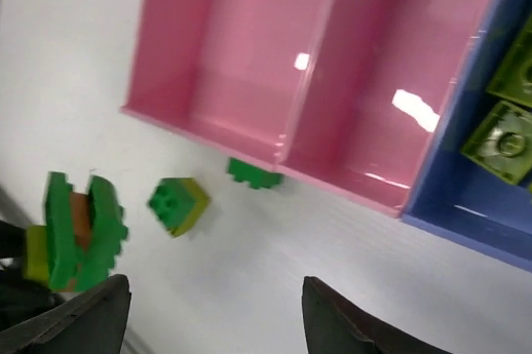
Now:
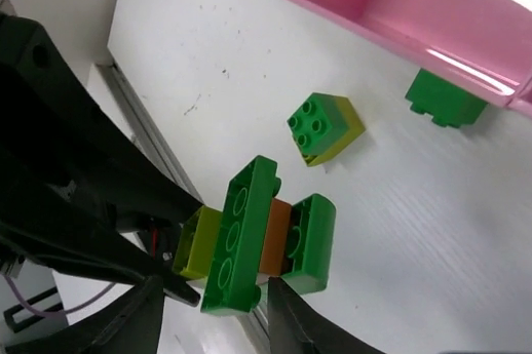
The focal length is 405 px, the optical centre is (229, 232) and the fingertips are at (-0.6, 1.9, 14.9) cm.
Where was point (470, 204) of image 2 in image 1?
[296, 242]
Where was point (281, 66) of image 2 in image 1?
[136, 161]
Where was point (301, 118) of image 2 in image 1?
[158, 199]
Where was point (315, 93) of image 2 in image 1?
[164, 178]
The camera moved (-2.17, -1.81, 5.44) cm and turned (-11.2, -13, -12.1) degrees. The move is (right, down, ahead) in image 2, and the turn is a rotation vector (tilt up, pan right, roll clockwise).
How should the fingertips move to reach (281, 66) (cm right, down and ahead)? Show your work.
Match in image 1: (136, 161)
Lens distortion: small
Corrected for the turn = (136, 161) rotated by (11.2, 13, 12.1) degrees = (252, 69)
Parallax in x = 252 − 281 = -29 px
Pixels from centre = 252 − 229 = 23 px
Depth = (focal length × move right − pixels from centre × move ahead) / parallax = (405 × (-2.17) − 23 × 5.44) / (-29) = (-878.85 − 125.12) / (-29) = -1003.97 / (-29) = 34.6 cm
Right of the camera ≈ 4.5 cm
Down from the camera ≈ -14.3 cm
Offset = (right, down, depth) − fingertips = (4.5, -14.3, 34.6) − (-0.6, 1.9, 14.9) = (5.1, -16.2, 19.7) cm
If I closed now, would that point be between the fingertips? no
